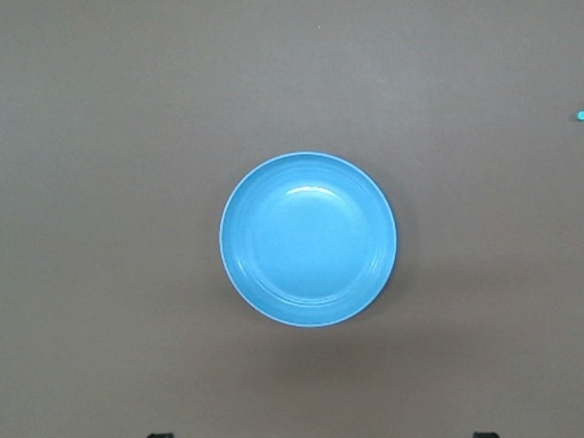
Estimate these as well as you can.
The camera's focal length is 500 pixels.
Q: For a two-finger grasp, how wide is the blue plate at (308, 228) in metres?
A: About 0.195 meters, judging by the image.
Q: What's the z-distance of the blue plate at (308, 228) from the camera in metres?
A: It's roughly 0.575 meters from the lens.
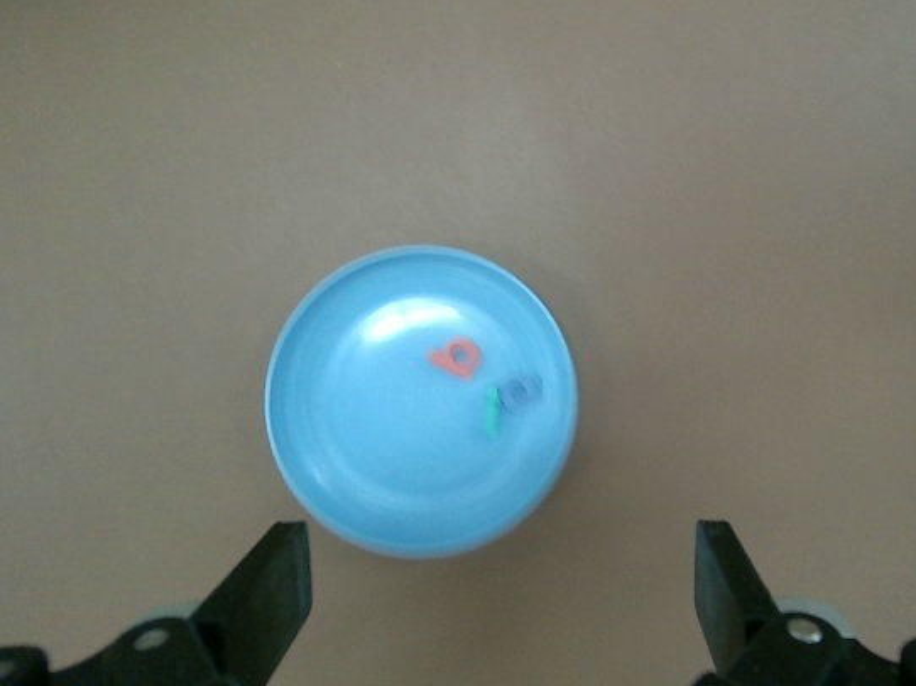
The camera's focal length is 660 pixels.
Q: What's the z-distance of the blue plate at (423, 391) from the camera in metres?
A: It's roughly 0.443 meters from the lens.
